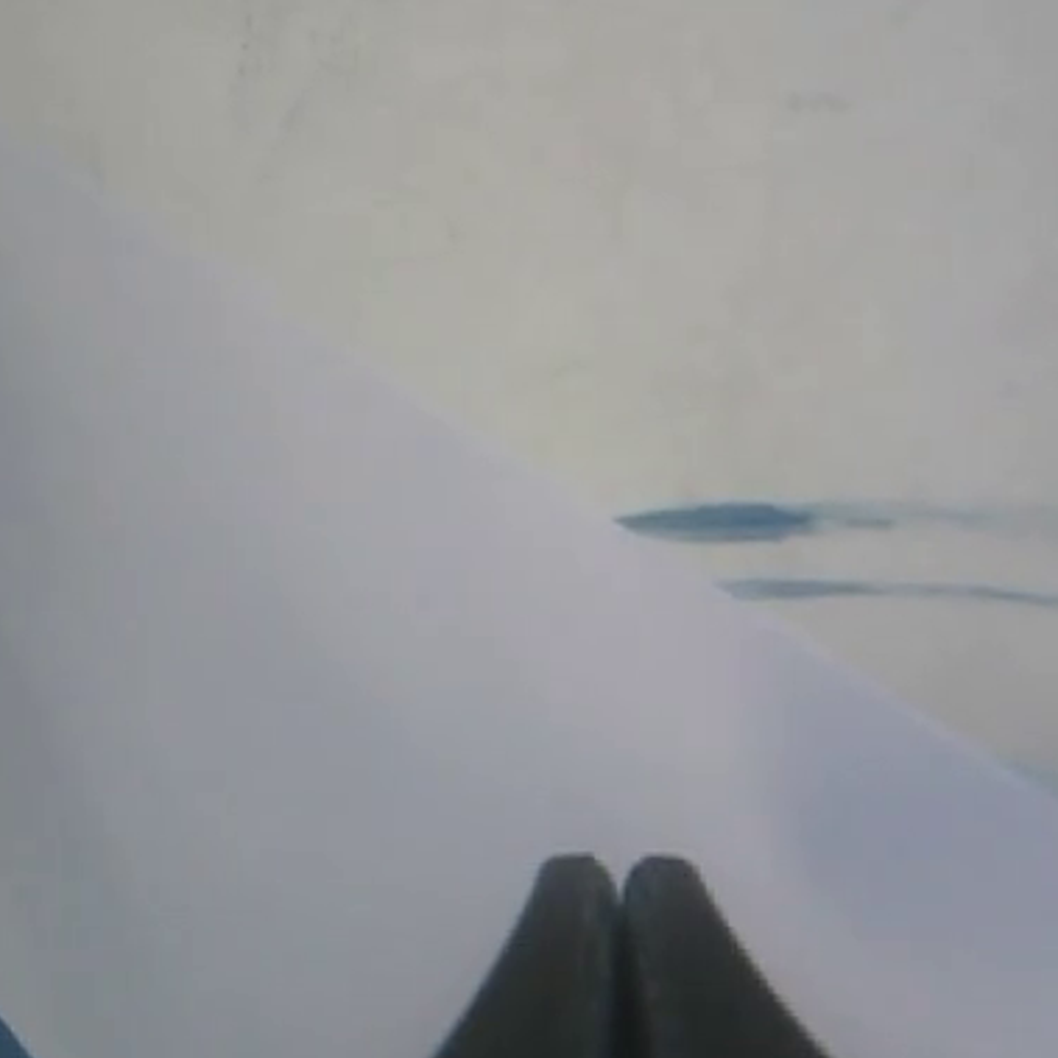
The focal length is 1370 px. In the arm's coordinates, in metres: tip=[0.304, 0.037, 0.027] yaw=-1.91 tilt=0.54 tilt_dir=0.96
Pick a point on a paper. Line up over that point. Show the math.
Paper: at (194, 693)
Where the gripper would land: (682, 917)
Gap right in the picture ~ -0.063 m
Gap up in the picture ~ 0.012 m
Picture right, in the arm's axes = (cos(yaw), sin(yaw)) = (cos(-1.91), sin(-1.91)) = (-0.333, -0.943)
Picture up, in the arm's axes = (-sin(yaw), cos(yaw)) = (0.943, -0.333)
Move = gap right * picture right + gap up * picture up = -0.063 * (-0.333, -0.943) + 0.012 * (0.943, -0.333) = (0.032, 0.055) m
Goal = tip + move = (0.304, 0.037) + (0.032, 0.055) = (0.336, 0.092) m
Length of the move = sqrt(0.032**2 + 0.055**2) = 0.064 m
Already lined up (within 0.02 m)? 0.064 >= 0.02, so no
